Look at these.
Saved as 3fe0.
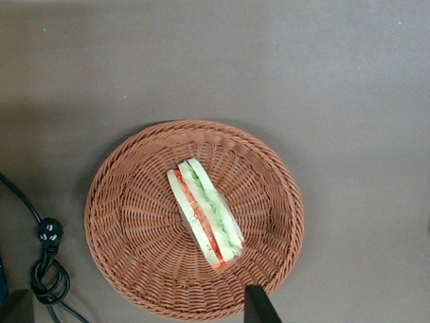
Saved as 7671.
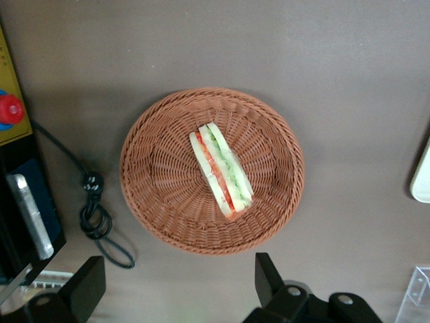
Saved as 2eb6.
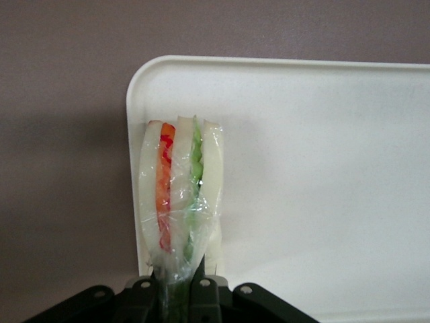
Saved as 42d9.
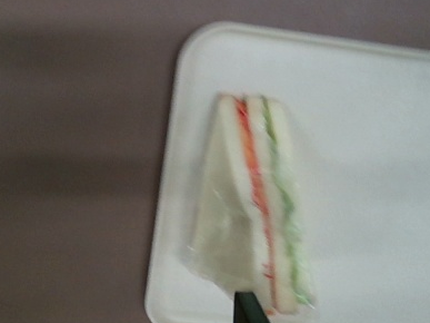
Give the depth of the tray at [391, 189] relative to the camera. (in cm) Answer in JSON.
{"value_cm": 36.7}

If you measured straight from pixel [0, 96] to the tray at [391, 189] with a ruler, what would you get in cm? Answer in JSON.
{"value_cm": 31.8}

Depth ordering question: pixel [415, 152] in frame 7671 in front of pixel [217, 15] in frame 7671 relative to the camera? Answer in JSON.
{"value": false}

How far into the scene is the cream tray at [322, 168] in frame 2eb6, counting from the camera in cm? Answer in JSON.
{"value_cm": 23.1}

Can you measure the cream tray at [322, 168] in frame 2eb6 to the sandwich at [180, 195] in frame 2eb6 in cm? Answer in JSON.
{"value_cm": 15.3}

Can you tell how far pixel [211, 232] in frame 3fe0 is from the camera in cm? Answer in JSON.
{"value_cm": 43.6}

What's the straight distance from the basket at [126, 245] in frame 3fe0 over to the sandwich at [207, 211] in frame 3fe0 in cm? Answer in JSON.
{"value_cm": 16.5}

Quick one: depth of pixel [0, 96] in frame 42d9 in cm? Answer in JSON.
{"value_cm": 30.8}

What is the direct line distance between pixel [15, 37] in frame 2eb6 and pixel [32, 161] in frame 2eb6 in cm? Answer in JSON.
{"value_cm": 9.1}

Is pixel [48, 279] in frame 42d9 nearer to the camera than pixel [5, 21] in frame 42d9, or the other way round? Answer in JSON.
{"value": "pixel [5, 21] in frame 42d9"}

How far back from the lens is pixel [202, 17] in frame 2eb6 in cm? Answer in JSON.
{"value_cm": 19.1}

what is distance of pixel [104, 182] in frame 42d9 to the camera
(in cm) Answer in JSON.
{"value_cm": 34.1}

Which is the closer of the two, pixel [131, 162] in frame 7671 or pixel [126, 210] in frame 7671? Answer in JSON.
{"value": "pixel [131, 162] in frame 7671"}

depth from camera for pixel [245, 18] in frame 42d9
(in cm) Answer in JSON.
{"value_cm": 30.8}

